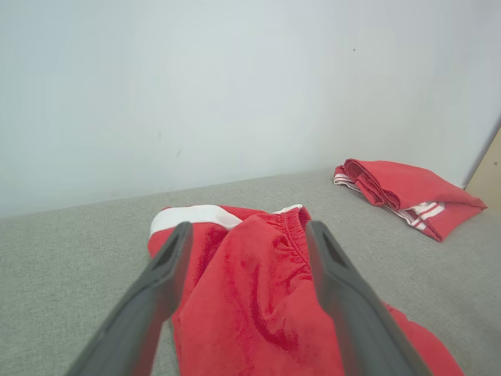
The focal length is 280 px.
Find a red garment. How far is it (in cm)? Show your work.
Pixel: (398, 185)
Edge pixels: (350, 159), (462, 222)
Size in pixels = √((462 - 350)² + (222 - 159)²) = 129 px
True size ≈ 19.0 cm
Depth = focal length × true size / size in pixels = 280 × 19.0 / 129 = 41.2 cm
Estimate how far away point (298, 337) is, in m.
0.173
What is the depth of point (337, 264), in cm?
8.6
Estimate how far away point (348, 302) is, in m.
0.074
